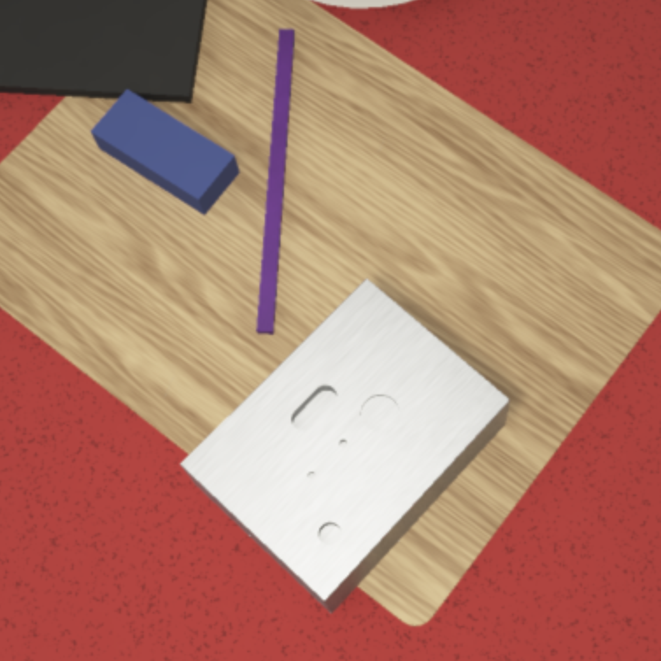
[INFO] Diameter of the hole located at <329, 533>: 1.2 centimetres
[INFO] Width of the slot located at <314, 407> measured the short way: 1.3 centimetres
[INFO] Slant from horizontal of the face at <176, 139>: 0 deg
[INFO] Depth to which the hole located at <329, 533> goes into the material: 0.8 centimetres
